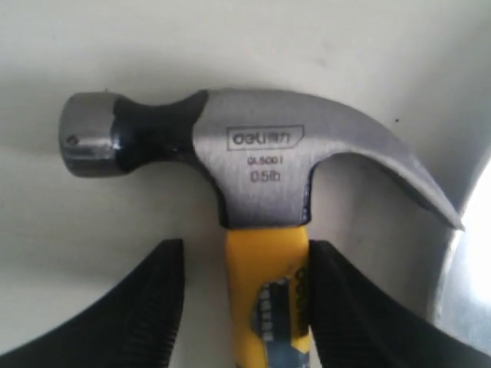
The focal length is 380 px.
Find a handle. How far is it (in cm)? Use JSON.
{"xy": [266, 258], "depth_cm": 10.8}
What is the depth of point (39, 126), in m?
0.118
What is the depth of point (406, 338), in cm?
6.8
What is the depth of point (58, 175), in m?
0.121
